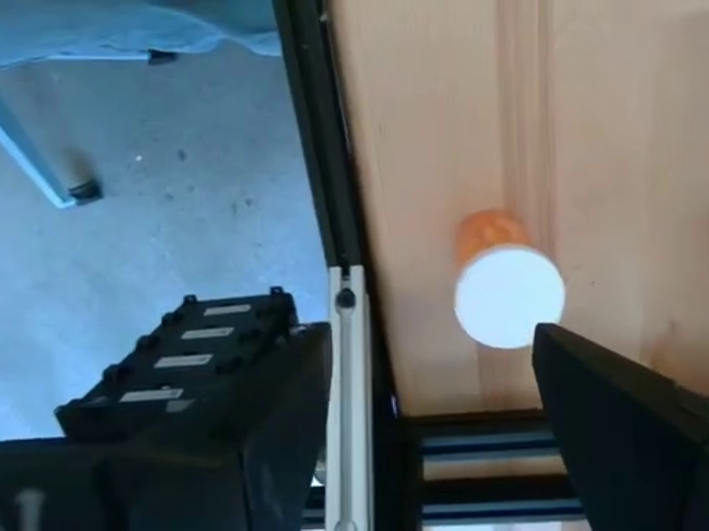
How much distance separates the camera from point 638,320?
0.847 feet

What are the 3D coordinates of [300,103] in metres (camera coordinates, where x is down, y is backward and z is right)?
(-0.082, -0.244, -0.027)

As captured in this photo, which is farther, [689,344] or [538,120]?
[689,344]

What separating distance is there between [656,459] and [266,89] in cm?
107.7

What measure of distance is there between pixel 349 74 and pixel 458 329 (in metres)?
0.154

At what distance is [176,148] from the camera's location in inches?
44.58

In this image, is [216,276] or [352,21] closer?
[352,21]

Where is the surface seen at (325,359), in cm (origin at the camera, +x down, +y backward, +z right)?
(1.8, -9.1, -0.5)

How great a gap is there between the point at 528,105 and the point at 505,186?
4.1 cm

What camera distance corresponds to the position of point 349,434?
9.68 inches

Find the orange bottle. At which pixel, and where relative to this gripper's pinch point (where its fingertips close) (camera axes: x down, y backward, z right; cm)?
(502,280), offset (-1.2, -8.3, 4.1)

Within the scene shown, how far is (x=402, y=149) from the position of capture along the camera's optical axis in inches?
9.72

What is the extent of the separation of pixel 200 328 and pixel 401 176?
23.8cm

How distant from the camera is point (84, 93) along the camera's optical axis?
3.659 ft

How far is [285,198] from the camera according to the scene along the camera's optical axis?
1.128m

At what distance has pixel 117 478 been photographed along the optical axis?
0.036 m

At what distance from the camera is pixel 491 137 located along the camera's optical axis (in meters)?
0.236
